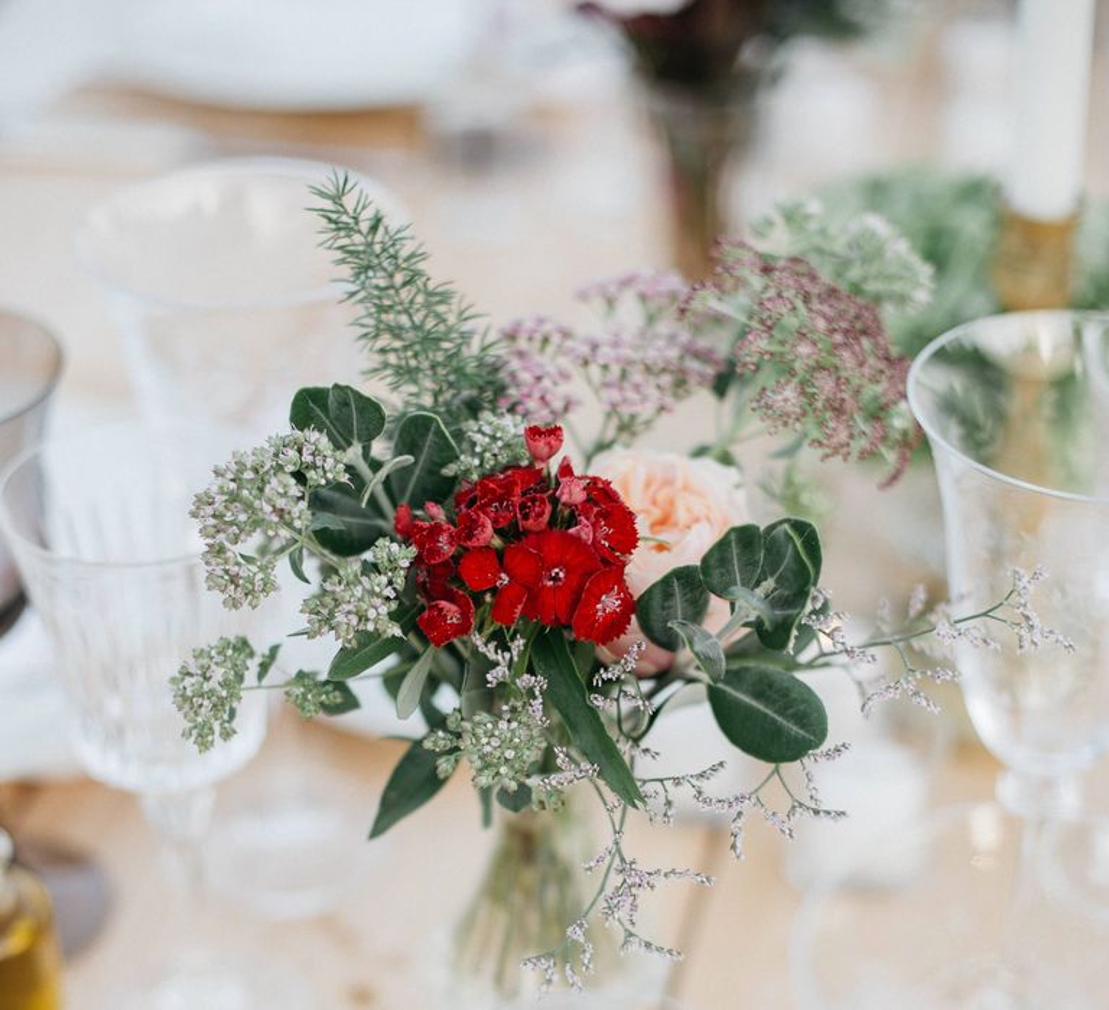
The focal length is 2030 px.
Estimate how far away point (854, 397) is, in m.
0.507
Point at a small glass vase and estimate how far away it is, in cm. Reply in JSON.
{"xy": [701, 159], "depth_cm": 90.2}
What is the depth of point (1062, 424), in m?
0.606
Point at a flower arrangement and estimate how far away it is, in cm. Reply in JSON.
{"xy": [576, 538], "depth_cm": 45.6}
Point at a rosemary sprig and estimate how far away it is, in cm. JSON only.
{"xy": [407, 312], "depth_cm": 51.4}
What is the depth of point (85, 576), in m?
0.546
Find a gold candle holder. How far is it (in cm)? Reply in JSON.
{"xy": [1034, 261], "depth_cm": 64.4}
